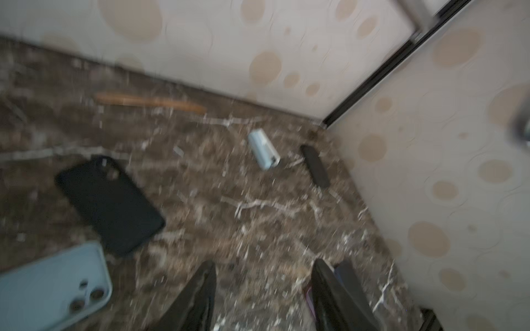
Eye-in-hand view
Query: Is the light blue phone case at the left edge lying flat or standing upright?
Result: It is lying flat.
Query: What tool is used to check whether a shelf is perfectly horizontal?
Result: A spirit level
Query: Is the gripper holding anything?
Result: No, the gripper's fingers appear to be apart with nothing held between them.
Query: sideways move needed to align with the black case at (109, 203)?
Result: Left by 8.8 inches
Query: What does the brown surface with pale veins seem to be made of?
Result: It looks like marble or a marble-patterned material.
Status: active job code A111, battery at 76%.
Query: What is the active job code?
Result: A111
